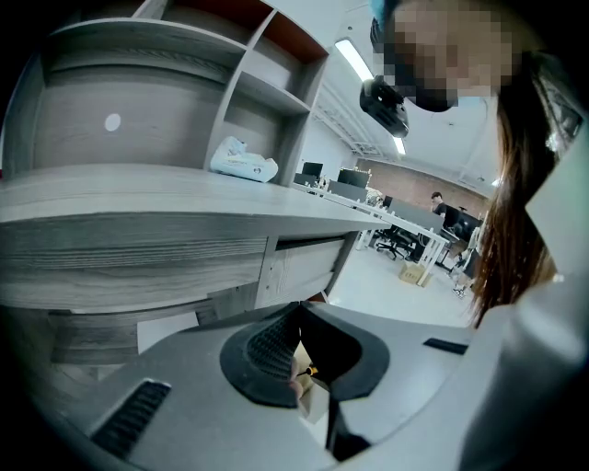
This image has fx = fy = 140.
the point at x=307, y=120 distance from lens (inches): 15.0
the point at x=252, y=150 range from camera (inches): 16.9
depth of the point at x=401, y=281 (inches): 63.9
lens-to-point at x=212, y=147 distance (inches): 10.5
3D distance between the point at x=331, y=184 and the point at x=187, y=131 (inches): 106.1
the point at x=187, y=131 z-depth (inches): 10.9
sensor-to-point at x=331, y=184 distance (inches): 104.7
